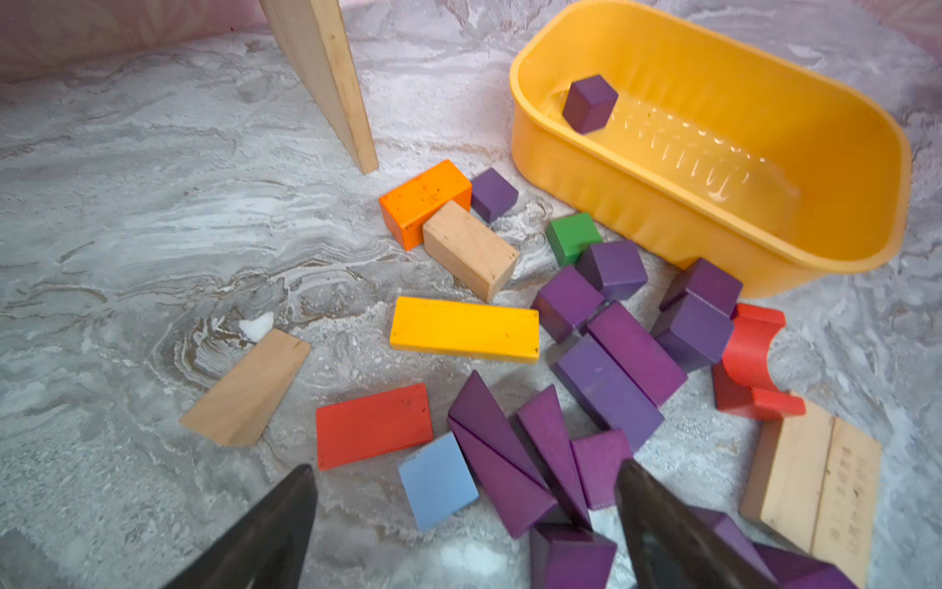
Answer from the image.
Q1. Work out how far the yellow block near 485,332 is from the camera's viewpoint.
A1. 20.2 centimetres

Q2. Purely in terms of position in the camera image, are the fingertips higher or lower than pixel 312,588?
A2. higher

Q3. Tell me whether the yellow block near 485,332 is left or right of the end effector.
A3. right

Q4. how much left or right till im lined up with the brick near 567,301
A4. 6.0 centimetres to the right

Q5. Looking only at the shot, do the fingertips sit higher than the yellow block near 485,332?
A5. no

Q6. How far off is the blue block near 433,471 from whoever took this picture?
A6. 15.7 centimetres

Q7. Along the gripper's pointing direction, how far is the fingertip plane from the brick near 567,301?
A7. 11.1 centimetres

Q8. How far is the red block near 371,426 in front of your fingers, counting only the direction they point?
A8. 6.5 centimetres

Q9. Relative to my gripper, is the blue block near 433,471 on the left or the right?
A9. left

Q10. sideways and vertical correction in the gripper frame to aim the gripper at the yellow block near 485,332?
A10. 1.1 centimetres to the right, 2.6 centimetres down

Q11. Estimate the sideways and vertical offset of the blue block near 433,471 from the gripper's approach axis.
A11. 1.6 centimetres to the left, 5.5 centimetres down

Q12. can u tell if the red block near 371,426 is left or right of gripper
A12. left

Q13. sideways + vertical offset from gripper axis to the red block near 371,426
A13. 5.2 centimetres to the left, 5.4 centimetres down

